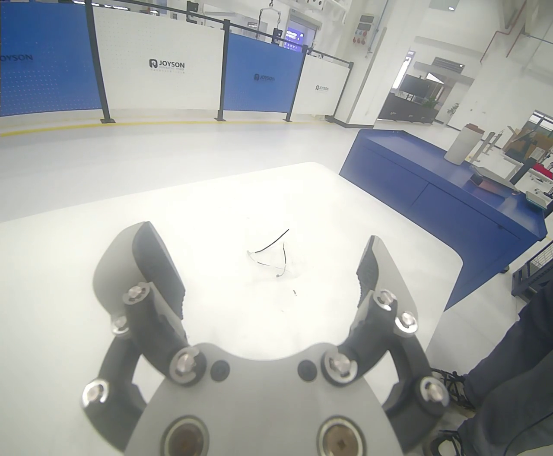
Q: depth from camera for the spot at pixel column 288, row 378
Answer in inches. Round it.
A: 2
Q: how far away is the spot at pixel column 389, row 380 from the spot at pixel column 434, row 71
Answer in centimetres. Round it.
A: 714
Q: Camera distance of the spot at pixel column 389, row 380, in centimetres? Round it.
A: 28
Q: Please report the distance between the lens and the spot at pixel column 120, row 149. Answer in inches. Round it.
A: 75
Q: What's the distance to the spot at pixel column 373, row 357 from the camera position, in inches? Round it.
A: 3
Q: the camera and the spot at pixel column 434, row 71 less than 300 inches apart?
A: yes
